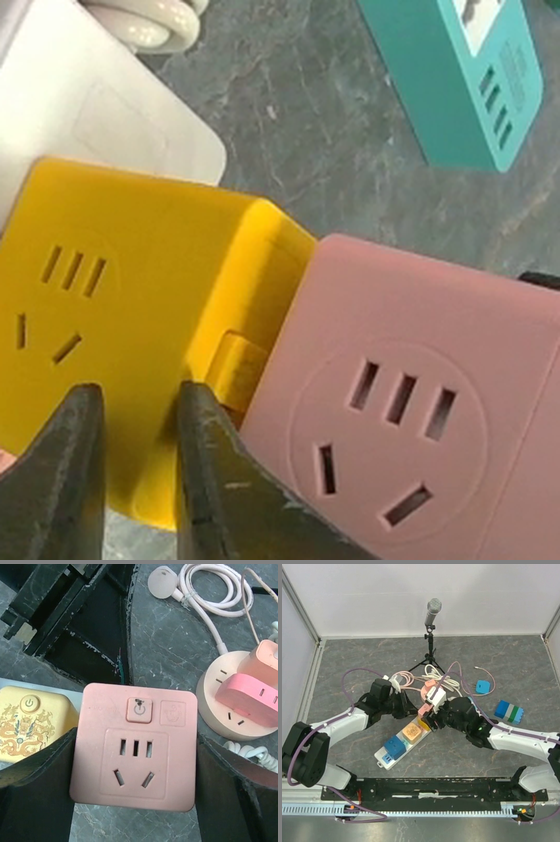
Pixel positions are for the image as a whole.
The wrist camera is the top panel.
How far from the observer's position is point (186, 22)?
0.712 feet

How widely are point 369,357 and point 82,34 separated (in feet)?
0.315

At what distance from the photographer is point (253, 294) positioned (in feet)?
0.521

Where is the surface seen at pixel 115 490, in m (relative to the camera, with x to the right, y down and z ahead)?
(-0.028, 0.035, 0.149)

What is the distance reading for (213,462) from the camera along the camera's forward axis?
4.13 inches

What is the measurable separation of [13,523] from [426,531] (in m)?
0.068

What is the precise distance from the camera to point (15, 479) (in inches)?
3.84

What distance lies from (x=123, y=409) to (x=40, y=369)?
22mm

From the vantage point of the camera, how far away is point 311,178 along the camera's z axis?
1.067 feet

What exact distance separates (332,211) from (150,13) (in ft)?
0.468

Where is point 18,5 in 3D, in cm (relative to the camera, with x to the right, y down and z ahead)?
(-5.4, -5.6, 17.8)

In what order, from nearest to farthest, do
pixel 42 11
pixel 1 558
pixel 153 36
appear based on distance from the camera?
pixel 1 558 → pixel 42 11 → pixel 153 36

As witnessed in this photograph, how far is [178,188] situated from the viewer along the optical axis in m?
0.165

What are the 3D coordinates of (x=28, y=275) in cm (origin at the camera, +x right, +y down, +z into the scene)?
(-5.0, -0.1, 17.4)

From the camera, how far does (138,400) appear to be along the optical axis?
152mm

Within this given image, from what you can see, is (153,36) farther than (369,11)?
No

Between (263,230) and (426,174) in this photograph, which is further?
(426,174)

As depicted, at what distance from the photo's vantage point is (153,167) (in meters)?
0.213

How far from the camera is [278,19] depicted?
29.1 centimetres

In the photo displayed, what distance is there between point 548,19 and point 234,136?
243 mm

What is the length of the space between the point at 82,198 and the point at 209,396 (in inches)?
2.38

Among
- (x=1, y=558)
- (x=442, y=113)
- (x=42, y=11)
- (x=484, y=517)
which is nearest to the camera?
(x=1, y=558)
